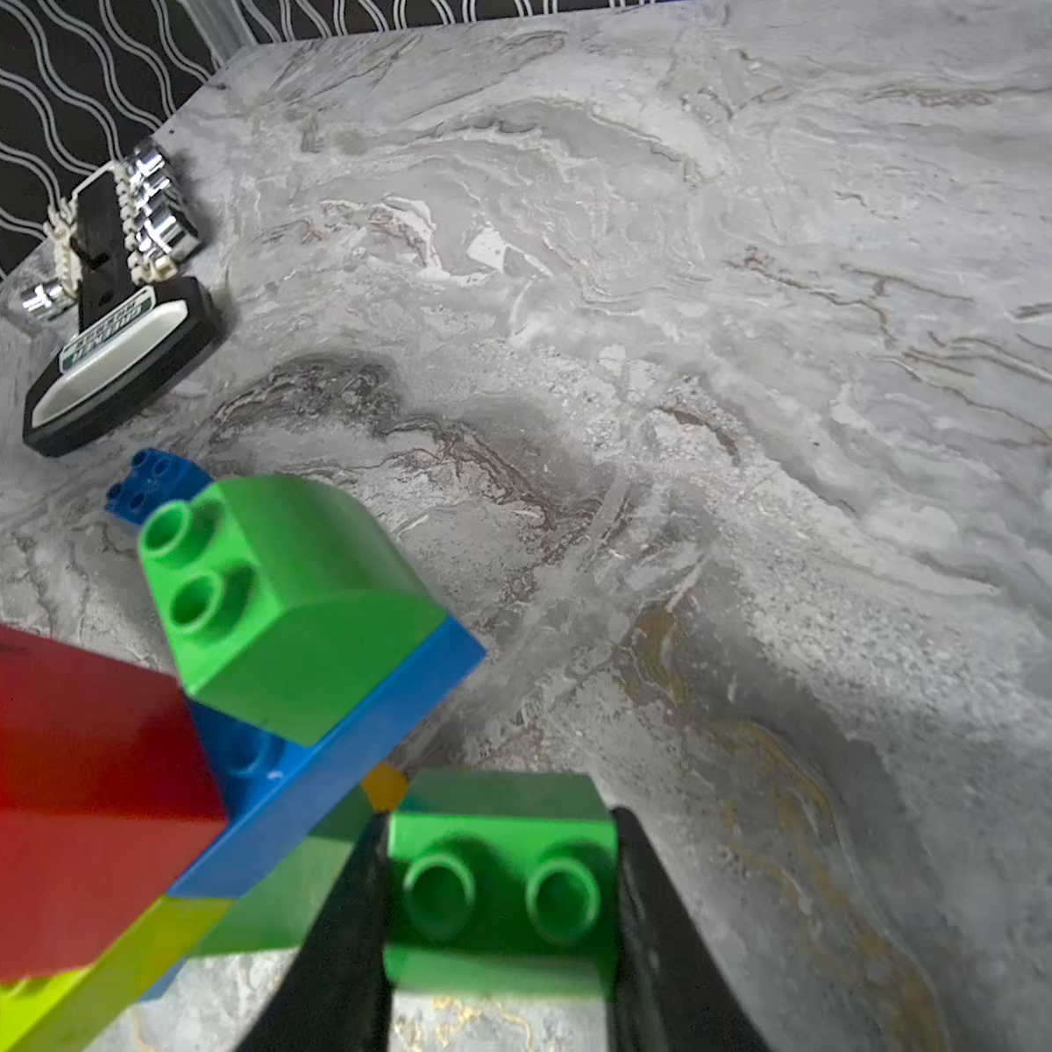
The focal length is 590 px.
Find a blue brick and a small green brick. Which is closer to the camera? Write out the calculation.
Blue brick: at (161, 479), depth ≈ 24.4 cm
Small green brick: at (501, 845), depth ≈ 8.2 cm
Comparison: 8.2 < 24.4
Answer: small green brick
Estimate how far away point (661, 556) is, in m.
0.203
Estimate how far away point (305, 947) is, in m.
0.068
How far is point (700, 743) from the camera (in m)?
0.172
